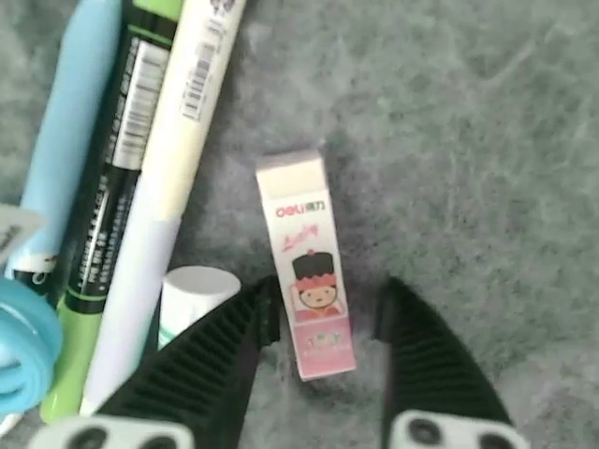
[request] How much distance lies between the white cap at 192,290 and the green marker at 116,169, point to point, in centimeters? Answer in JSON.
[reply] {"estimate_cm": 3}
